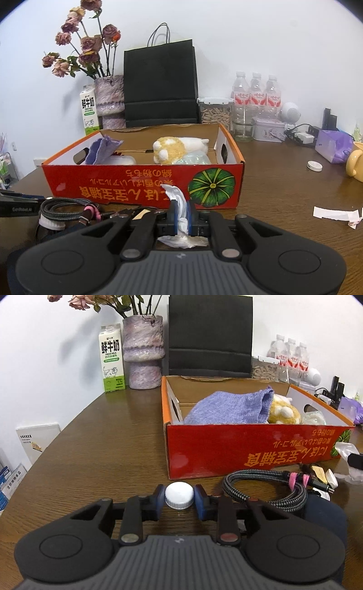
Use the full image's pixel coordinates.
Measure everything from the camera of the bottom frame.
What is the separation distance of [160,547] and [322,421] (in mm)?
300

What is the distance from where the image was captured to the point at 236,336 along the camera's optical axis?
412 mm

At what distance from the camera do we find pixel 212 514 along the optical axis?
9.8cm

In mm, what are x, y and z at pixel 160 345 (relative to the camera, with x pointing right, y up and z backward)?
(-61, 310, -448)

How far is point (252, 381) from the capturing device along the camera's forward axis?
35.4cm

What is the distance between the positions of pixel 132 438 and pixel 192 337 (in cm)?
36.3

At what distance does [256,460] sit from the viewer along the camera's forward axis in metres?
0.18

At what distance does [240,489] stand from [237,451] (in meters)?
0.04

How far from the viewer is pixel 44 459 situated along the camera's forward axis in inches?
8.87

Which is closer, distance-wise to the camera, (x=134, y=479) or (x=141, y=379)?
(x=134, y=479)

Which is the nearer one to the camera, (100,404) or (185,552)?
(185,552)

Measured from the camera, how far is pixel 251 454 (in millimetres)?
178

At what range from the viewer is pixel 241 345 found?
0.43 meters

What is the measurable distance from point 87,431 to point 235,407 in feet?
0.89

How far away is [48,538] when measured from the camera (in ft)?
0.15

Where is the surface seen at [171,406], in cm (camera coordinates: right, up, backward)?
(-1.2, 5.5, -22.3)

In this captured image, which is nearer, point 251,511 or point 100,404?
point 251,511
